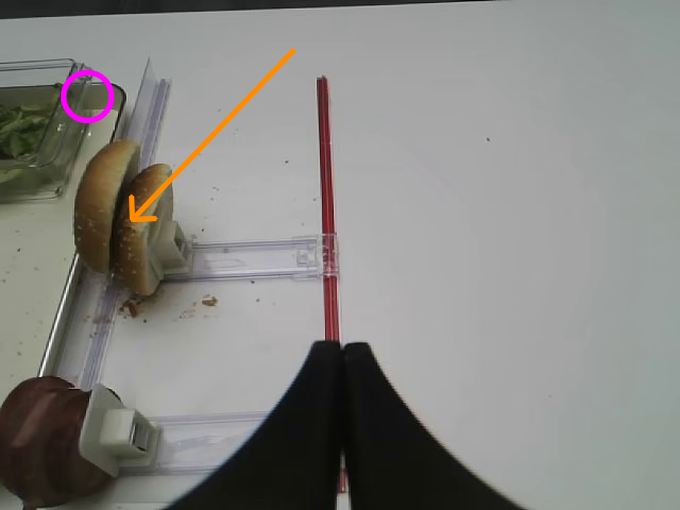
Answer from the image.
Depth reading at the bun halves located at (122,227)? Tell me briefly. 31.4 centimeters, roughly.
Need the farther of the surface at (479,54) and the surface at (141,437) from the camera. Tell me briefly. The surface at (479,54) sits farther back.
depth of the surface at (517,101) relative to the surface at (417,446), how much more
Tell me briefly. Looks like 43.1 centimeters.
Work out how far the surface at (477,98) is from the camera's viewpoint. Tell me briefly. It's 50.9 centimeters away.
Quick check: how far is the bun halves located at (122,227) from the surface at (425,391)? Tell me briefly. Around 21.3 centimeters.
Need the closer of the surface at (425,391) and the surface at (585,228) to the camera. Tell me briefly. The surface at (425,391).
